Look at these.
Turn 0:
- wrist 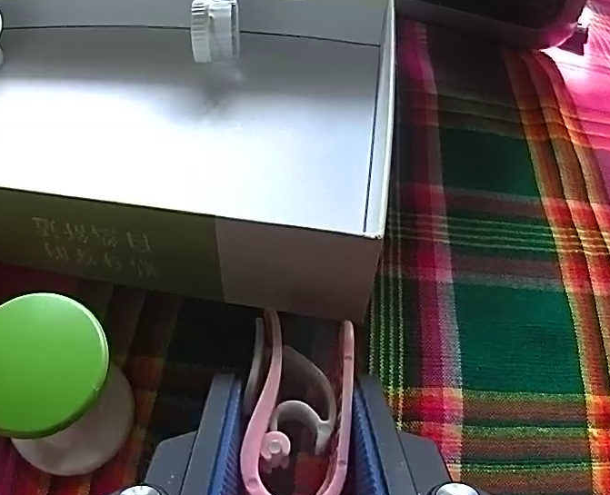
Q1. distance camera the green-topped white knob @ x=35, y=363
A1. 0.102 metres

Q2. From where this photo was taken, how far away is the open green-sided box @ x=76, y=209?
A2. 0.123 metres

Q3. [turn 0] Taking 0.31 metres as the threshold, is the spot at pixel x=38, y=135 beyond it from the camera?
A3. No

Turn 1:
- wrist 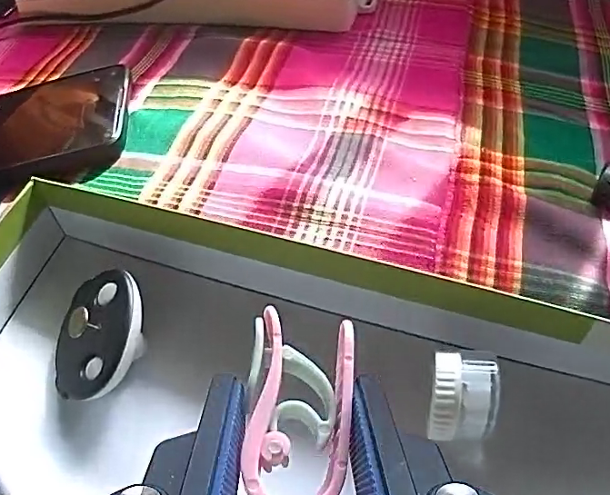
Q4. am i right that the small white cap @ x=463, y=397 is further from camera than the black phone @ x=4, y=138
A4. No

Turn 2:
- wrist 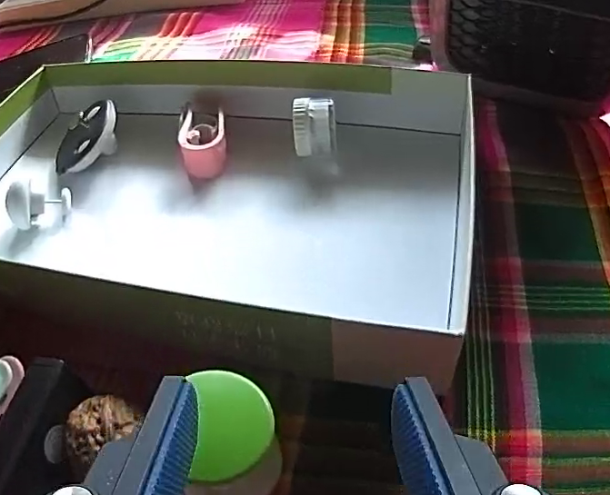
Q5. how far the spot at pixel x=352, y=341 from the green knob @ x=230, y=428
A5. 0.043 metres

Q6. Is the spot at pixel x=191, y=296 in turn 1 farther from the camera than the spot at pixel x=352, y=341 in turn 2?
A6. Yes

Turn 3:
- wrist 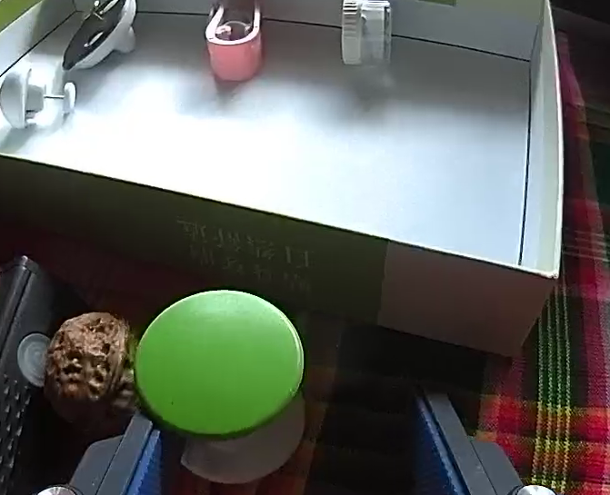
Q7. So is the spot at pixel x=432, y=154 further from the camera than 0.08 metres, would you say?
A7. Yes

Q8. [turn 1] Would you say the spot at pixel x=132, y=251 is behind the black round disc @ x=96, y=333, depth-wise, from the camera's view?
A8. Yes

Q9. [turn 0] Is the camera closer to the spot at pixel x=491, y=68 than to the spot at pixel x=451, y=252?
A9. No

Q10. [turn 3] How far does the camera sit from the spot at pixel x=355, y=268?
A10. 0.126 metres

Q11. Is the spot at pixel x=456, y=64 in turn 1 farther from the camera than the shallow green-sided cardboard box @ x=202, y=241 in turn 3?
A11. Yes

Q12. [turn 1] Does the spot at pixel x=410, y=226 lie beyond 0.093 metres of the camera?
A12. Yes

